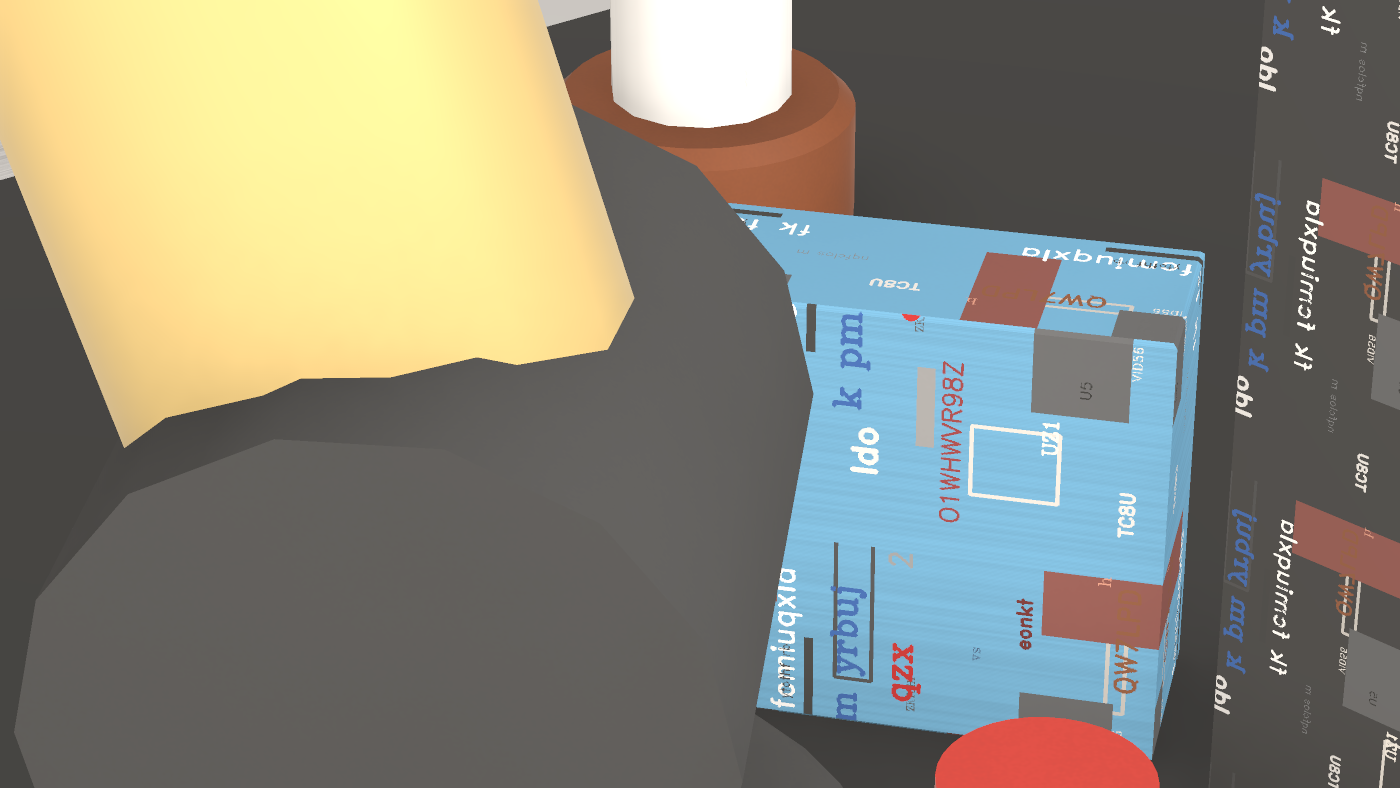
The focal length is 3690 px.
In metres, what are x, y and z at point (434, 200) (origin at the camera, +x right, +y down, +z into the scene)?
(-0.038, -0.028, 0.526)

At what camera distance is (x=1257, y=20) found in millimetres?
1018

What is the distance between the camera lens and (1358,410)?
0.632 m

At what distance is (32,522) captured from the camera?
31.00 inches

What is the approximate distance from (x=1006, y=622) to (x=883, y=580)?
25 mm

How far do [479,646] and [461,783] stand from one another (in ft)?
0.080

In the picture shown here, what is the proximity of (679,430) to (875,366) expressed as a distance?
5.09 inches

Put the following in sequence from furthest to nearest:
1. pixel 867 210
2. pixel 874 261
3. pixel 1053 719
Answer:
pixel 867 210
pixel 874 261
pixel 1053 719

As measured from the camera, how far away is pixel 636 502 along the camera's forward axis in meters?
0.529

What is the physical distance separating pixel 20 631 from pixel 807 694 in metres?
0.163

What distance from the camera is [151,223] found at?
20.59 inches

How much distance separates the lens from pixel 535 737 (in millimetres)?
535

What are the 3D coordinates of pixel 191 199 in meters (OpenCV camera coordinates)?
(-0.071, -0.027, 0.518)

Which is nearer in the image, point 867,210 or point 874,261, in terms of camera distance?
point 874,261

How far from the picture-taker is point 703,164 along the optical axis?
86.5cm

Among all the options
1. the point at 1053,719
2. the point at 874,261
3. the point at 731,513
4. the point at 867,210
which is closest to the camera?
the point at 1053,719

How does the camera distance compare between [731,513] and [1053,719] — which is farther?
[731,513]

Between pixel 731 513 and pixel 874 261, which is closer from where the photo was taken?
pixel 731 513

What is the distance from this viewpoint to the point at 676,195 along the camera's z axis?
0.606 meters

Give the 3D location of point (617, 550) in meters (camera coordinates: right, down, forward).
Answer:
(-0.012, 0.022, 0.518)

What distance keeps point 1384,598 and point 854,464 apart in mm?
104

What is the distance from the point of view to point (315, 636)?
531 millimetres

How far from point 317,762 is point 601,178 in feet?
0.371
